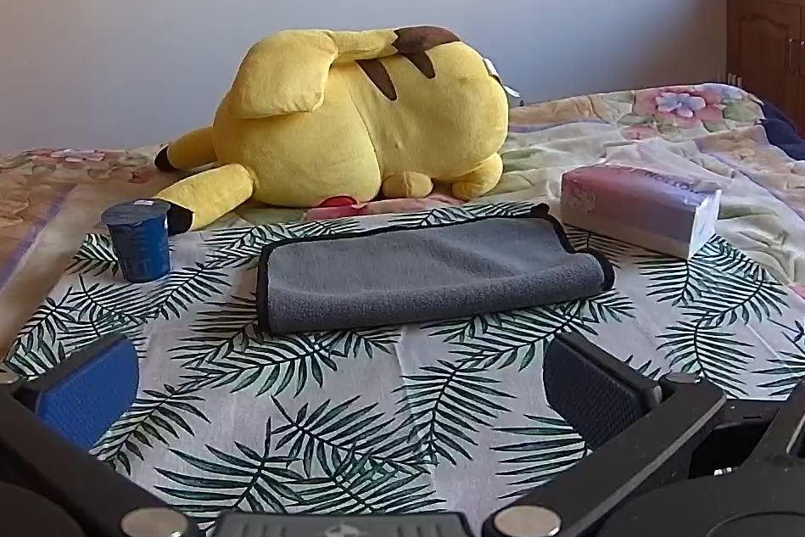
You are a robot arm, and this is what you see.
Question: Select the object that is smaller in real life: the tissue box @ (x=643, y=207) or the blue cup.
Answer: the blue cup

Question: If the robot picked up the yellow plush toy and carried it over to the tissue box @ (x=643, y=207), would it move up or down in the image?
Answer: down

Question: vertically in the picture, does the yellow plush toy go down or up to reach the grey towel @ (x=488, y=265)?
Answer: down

